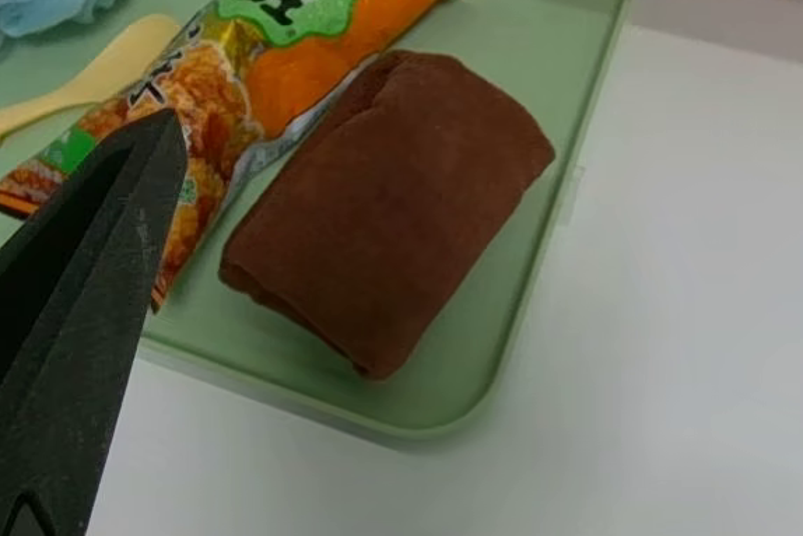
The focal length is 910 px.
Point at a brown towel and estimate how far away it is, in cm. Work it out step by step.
Pixel: (377, 217)
Endpoints: (300, 323), (478, 77)
Span in pixels = √((478 - 300)² + (323 - 77)²) = 304 px
True span ≈ 11.8 cm
Distance = focal length × true span / span in pixels = 910 × 11.8 / 304 = 35.3 cm
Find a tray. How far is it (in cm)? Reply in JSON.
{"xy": [532, 25], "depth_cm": 44.7}
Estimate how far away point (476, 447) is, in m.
0.351
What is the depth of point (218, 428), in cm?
36.2
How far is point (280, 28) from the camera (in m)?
0.385
